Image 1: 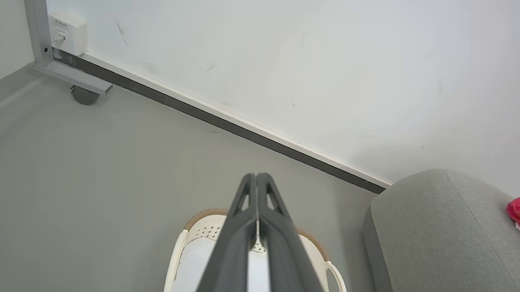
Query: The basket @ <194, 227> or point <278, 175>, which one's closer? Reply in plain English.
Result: The basket @ <194, 227> is closer to the camera.
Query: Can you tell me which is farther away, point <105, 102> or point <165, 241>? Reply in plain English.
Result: Point <105, 102>.
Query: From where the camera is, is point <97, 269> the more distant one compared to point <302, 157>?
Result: no
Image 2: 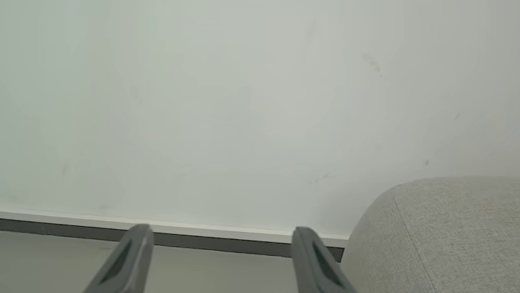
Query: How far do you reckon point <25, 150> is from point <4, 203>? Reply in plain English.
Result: 19.0 centimetres
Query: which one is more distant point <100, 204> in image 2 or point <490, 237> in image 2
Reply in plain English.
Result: The more distant is point <100, 204> in image 2.
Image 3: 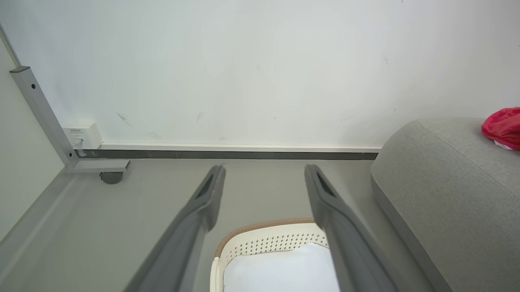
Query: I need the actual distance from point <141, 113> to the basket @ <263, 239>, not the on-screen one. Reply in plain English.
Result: I'd say 60.3 centimetres.
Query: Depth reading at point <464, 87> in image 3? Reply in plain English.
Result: Roughly 74.7 centimetres.
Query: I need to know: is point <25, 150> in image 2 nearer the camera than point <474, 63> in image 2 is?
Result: no
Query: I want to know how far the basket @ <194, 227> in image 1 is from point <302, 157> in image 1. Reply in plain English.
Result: Around 57.4 centimetres.
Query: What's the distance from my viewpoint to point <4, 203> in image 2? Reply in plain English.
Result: That's 84.0 centimetres.
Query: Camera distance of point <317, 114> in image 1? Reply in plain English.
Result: 77.4 centimetres.
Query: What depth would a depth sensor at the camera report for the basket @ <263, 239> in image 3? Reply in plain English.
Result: About 46.7 centimetres.
